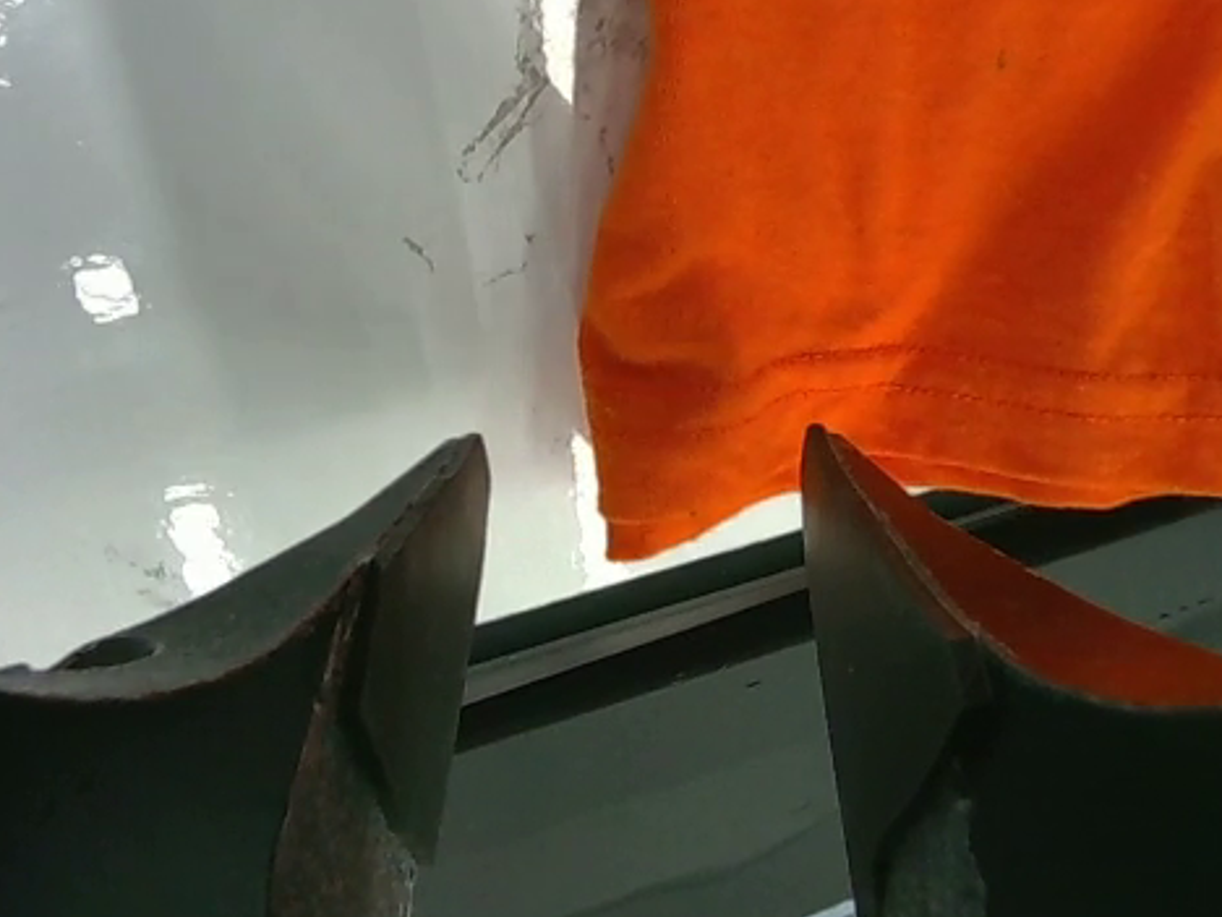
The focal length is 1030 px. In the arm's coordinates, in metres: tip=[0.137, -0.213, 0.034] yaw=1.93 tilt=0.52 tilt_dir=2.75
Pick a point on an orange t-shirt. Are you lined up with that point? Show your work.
Orange t-shirt: pixel (1061, 14)
Going straight down, the gripper lands at: (601, 404)
Error right in the picture ≈ 0.078 m
Error up in the picture ≈ 0.054 m
Picture right, in the arm's axes = (cos(yaw), sin(yaw)) = (cos(1.93), sin(1.93)) = (-0.352, 0.936)
Picture up, in the arm's axes = (-sin(yaw), cos(yaw)) = (-0.936, -0.352)
Move = error right × picture right + error up × picture up = 0.078 × (-0.352, 0.936) + 0.054 × (-0.936, -0.352) = (-0.078, 0.054) m
Target = tip + move = (0.137, -0.213) + (-0.078, 0.054) = (0.059, -0.159) m
Length of the move = √((-0.078)² + 0.054²) = 0.095 m
Lined up (within 0.02 m)? 0.095 ≥ 0.02, so no
